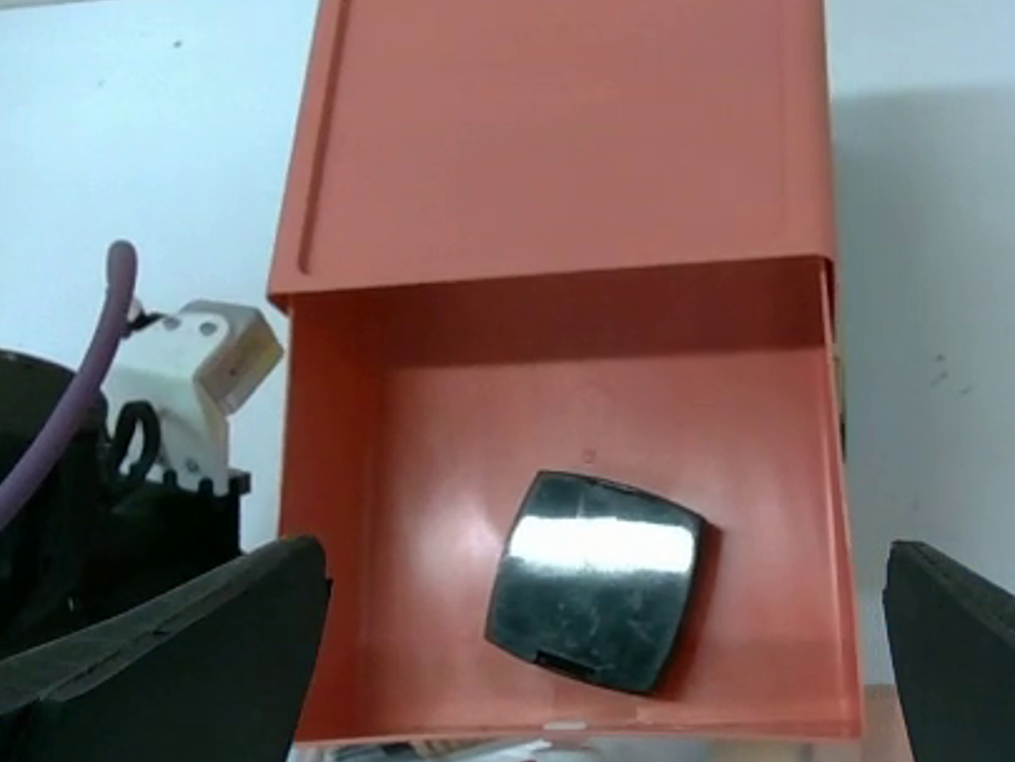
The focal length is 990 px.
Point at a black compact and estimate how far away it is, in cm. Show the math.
Position in the image: (597, 575)
Edges: (567, 674), (623, 487)
Apparent size = √((623 − 567)² + (674 − 487)²) = 195 px
True size ≈ 6.5 cm
Distance from the camera = focal length × true size ÷ apparent size = 990 × 6.5 ÷ 195 = 33.0 cm
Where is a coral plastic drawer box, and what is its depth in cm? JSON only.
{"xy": [557, 231], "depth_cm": 31.1}
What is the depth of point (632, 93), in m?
0.323
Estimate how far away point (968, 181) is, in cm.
52.7
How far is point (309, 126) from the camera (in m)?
0.345
